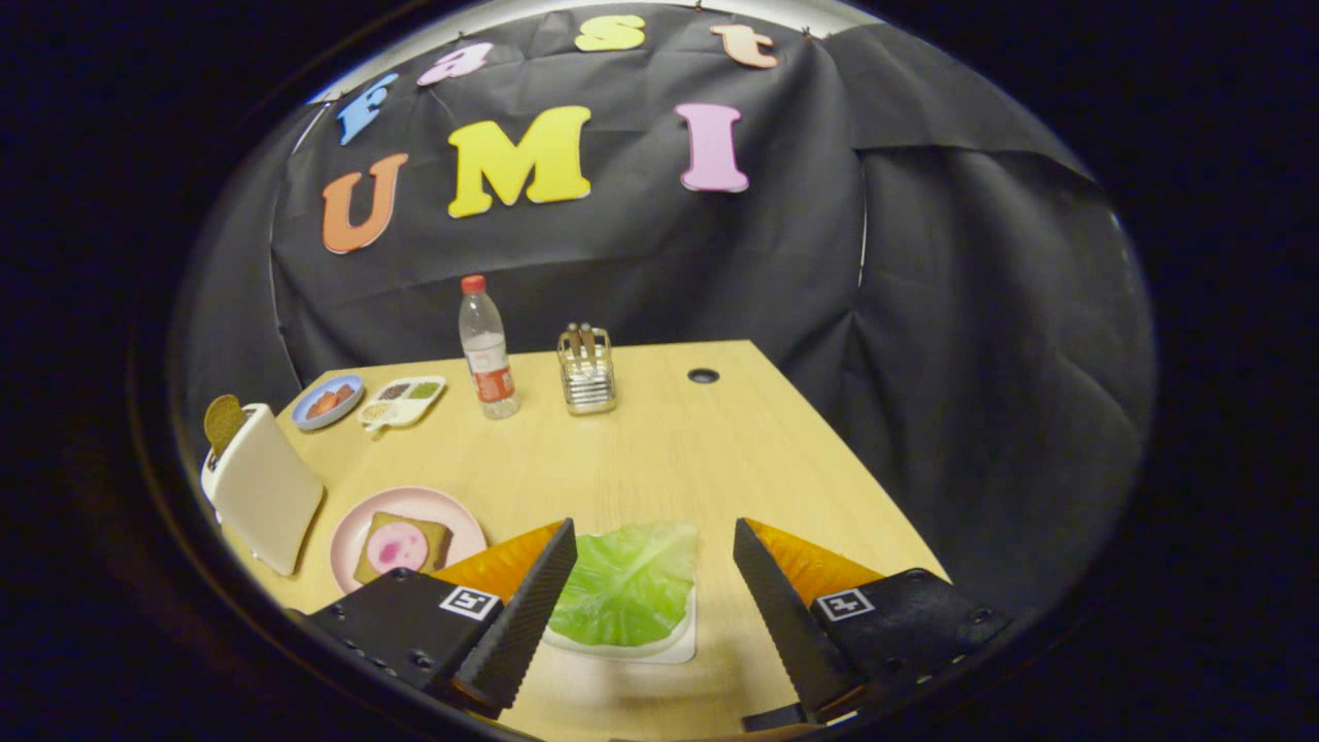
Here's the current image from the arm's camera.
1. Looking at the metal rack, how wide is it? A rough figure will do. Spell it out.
Seventy-six millimetres.
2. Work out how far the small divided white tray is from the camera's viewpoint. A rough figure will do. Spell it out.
Four hundred sixty-one millimetres.
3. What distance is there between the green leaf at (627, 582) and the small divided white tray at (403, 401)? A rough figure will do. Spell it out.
Five hundred thirty-four millimetres.
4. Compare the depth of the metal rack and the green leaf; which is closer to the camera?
The green leaf.
